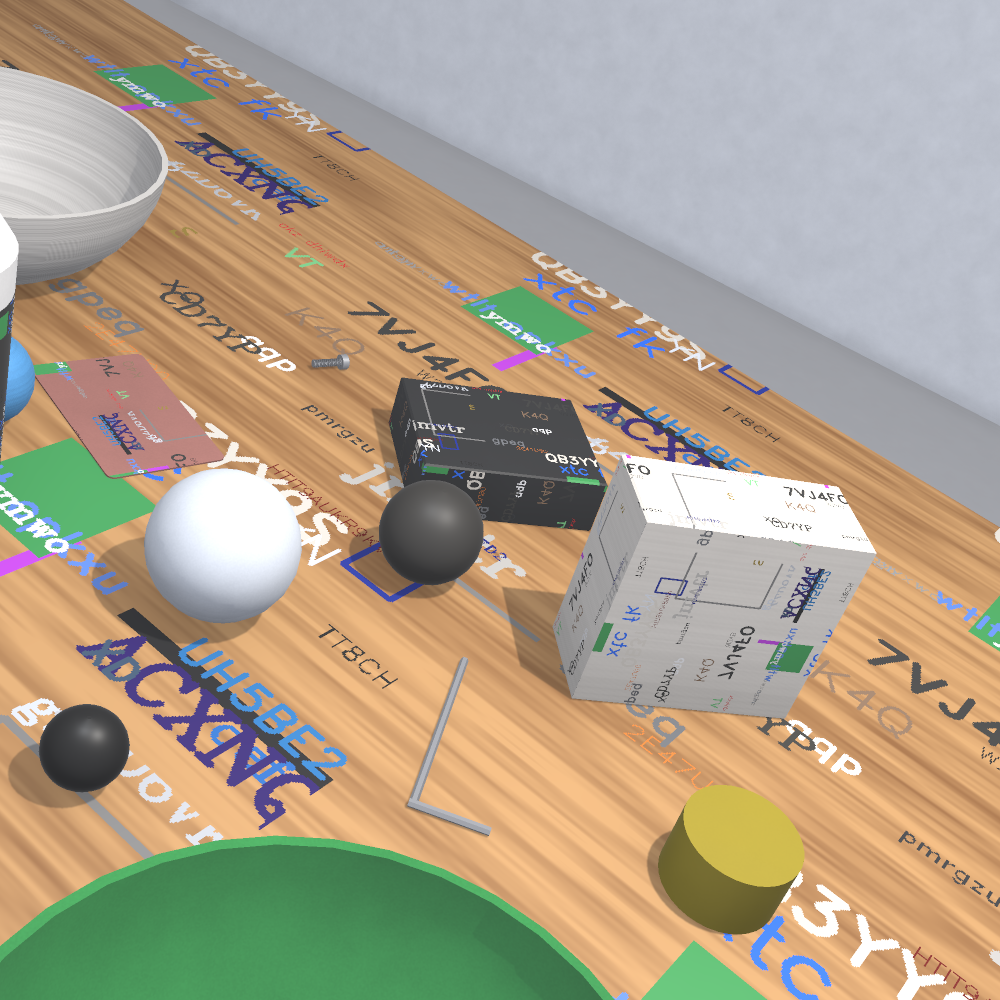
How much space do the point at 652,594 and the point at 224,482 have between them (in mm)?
161

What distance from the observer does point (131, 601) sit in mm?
506

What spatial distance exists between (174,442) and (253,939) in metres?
0.27

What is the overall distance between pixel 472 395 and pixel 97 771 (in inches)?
11.13

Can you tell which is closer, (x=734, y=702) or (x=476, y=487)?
(x=734, y=702)

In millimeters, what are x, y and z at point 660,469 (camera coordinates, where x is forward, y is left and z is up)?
(512, -60, 11)

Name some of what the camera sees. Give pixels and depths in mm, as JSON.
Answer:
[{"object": "cylinder", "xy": [730, 859], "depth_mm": 450}, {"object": "hex key", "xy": [430, 758], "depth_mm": 481}]

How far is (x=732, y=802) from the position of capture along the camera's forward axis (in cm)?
47.2

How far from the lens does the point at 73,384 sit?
0.61 m

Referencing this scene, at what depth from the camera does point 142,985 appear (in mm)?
356

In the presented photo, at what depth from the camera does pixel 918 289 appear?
9.991 ft

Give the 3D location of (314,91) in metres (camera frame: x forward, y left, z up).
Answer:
(3.550, 0.483, 1.063)

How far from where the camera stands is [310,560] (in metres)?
0.56

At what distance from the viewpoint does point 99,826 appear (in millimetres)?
422

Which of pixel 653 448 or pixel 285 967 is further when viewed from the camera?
pixel 653 448

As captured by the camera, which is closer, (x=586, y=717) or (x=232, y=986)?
(x=232, y=986)

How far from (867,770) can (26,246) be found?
1.386ft

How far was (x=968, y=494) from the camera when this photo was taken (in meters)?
2.76
